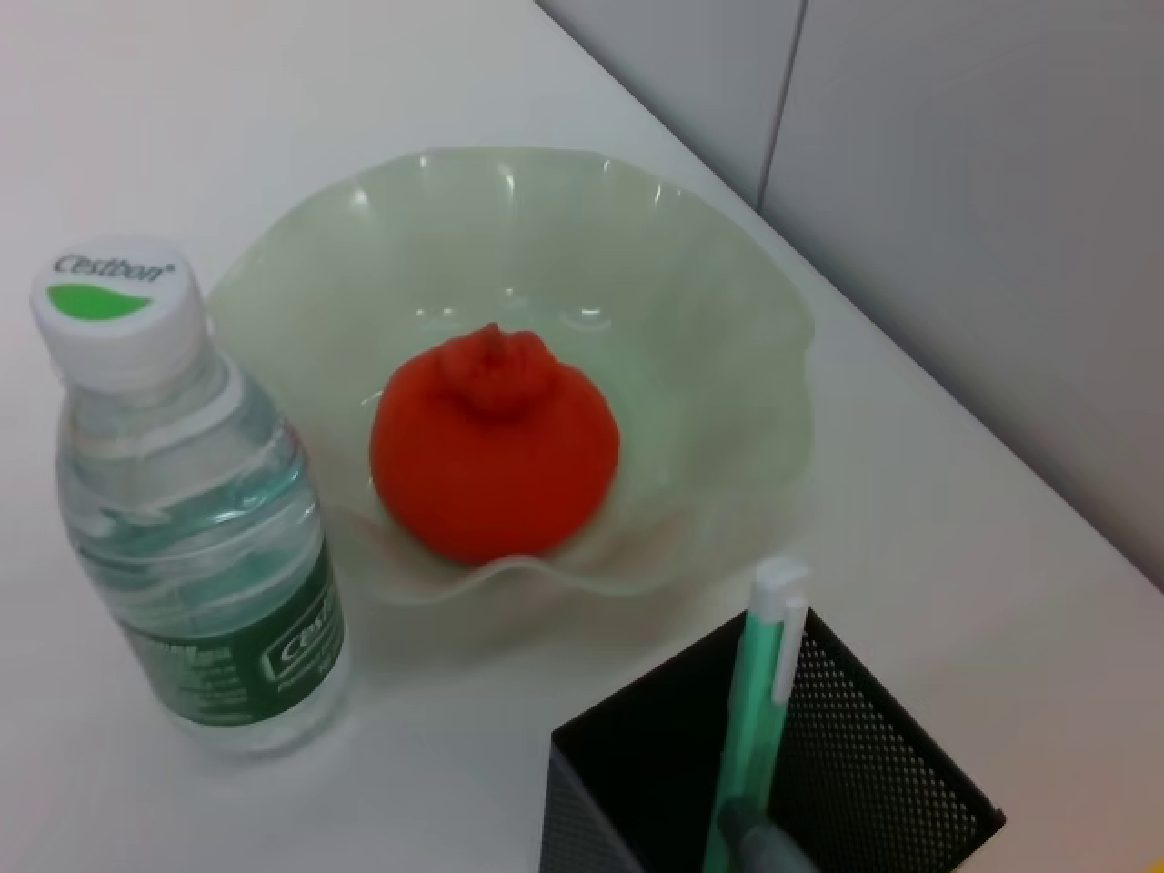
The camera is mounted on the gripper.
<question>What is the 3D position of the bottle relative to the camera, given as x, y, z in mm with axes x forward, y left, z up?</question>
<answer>(255, 94, -17)</answer>
